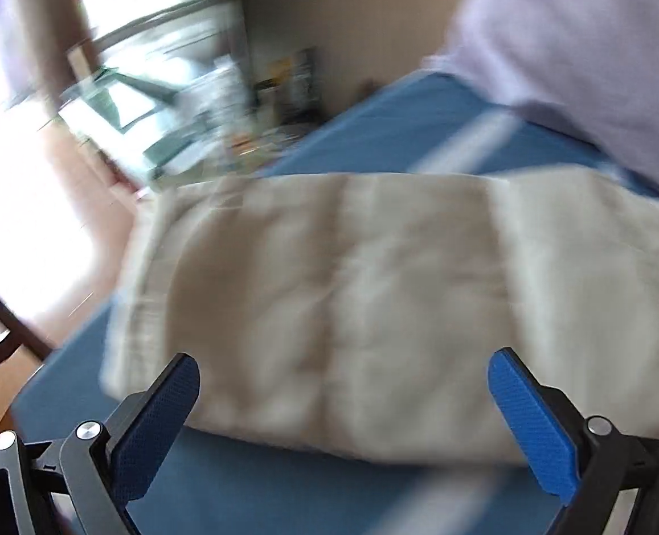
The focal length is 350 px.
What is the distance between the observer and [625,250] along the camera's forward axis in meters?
0.145

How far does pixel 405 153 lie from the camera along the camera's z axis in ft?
0.862

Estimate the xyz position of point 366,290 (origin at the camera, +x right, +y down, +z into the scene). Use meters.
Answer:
(0.018, 0.011, 0.167)

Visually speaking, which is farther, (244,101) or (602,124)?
(244,101)

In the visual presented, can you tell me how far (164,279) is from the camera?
0.169 meters

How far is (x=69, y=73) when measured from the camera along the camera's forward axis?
1.188m

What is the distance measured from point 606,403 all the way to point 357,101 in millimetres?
717

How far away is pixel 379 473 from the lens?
13.7 centimetres

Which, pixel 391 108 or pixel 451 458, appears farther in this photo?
pixel 391 108

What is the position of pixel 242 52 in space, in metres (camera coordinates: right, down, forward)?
(-0.191, -0.458, 0.635)

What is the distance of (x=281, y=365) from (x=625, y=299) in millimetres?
175

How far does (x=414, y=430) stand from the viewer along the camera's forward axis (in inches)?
5.18

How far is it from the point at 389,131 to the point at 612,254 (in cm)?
20.4

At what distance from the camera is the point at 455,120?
0.960 feet

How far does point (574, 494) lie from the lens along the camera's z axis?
0.045 m

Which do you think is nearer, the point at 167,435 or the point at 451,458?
the point at 167,435

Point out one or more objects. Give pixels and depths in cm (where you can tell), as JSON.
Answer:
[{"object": "glass table", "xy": [130, 106]}, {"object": "blue sheet", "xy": [289, 522], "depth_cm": 12.4}]

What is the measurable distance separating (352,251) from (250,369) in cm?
7.8
